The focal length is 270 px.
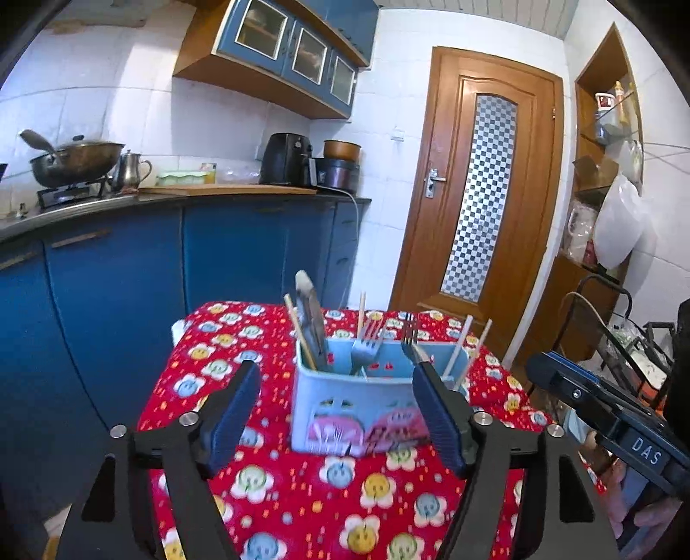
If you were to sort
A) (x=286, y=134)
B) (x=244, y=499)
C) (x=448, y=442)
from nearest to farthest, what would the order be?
(x=448, y=442) < (x=244, y=499) < (x=286, y=134)

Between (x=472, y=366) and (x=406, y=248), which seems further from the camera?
(x=406, y=248)

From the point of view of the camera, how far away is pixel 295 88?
3.215 feet

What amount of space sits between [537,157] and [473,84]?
1.887ft

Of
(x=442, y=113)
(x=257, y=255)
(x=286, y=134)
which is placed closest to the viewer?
(x=257, y=255)

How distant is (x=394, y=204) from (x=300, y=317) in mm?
1478

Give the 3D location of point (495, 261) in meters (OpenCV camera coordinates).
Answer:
(0.919, -0.197, 1.370)

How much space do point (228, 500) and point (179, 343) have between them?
265 millimetres

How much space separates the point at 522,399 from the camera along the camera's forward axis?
1.176 feet

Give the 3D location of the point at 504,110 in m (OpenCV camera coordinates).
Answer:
(0.969, -1.084, 1.052)

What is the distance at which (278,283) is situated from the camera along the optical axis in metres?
1.081

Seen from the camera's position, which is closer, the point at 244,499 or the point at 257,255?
the point at 244,499

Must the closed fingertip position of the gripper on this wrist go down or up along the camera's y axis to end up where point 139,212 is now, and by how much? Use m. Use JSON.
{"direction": "up", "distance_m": 0.224}

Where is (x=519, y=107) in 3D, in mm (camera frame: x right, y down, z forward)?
(1056, -1108, 997)

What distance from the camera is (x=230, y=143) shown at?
1.124 meters

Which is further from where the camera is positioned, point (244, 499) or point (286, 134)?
point (286, 134)

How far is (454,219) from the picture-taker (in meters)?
1.408

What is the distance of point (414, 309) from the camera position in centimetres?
167.5

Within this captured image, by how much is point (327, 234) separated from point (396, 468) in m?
1.201

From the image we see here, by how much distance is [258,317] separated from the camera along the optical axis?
18.91 inches

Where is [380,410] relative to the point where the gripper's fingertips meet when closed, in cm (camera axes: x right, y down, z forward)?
(3.8, 7.1, 9.6)

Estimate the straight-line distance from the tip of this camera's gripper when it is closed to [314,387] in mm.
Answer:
94

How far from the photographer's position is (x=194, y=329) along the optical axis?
39.9 centimetres

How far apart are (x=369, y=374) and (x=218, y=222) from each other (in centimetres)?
63.9

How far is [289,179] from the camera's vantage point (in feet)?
3.876

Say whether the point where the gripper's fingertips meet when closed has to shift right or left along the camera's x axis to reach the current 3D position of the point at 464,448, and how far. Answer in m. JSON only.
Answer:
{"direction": "right", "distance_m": 0.038}

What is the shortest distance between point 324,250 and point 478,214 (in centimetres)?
91.1
